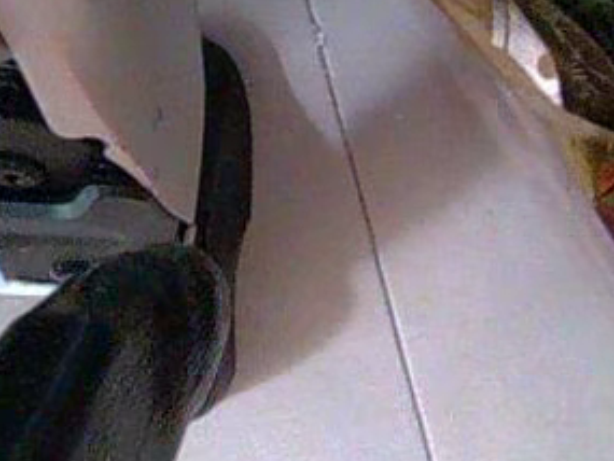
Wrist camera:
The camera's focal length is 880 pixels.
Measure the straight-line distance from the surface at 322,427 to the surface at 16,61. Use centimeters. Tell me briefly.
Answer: ~40.3 centimetres
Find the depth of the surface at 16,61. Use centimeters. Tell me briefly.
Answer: 20.3 centimetres, roughly.
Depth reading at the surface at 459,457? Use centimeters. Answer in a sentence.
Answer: The camera is 55.5 centimetres from the surface at 459,457.
